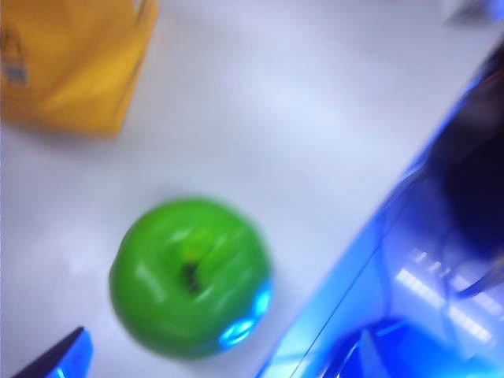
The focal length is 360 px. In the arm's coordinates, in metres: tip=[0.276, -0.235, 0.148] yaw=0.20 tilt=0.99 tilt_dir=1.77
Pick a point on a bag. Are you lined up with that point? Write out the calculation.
Bag: pixel (71, 63)
Spot straight below the gripper: (237, 358)
Gap right in the picture ≈ -0.097 m
Gap up in the picture ≈ 0.144 m
Picture right, in the arm's axes = (cos(yaw), sin(yaw)) = (cos(0.20), sin(0.20)) = (0.980, 0.199)
Picture up, in the arm's axes = (-sin(yaw), cos(yaw)) = (-0.199, 0.980)
Move = gap right · picture right + gap up · picture up = -0.097 · (0.980, 0.199) + 0.144 · (-0.199, 0.980) = (-0.124, 0.122) m
New position = tip + move = (0.276, -0.235) + (-0.124, 0.122) = (0.152, -0.113) m
Distance to move = √((-0.124)² + 0.122²) = 0.174 m
Lined up (within 0.02 m)? 0.174 ≥ 0.02, so no
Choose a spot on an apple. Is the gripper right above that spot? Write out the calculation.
Apple: pixel (189, 276)
Spot straight below the gripper: (237, 358)
Gap right in the picture ≈ -0.020 m
Gap up in the picture ≈ 0.028 m
Picture right, in the arm's axes = (cos(yaw), sin(yaw)) = (cos(0.20), sin(0.20)) = (0.980, 0.199)
Picture up, in the arm's axes = (-sin(yaw), cos(yaw)) = (-0.199, 0.980)
Move = gap right · picture right + gap up · picture up = -0.020 · (0.980, 0.199) + 0.028 · (-0.199, 0.980) = (-0.025, 0.023) m
New position = tip + move = (0.276, -0.235) + (-0.025, 0.023) = (0.251, -0.212) m
Distance to move = √((-0.025)² + 0.023²) = 0.034 m
Lined up (within 0.02 m)? 0.034 ≥ 0.02, so no
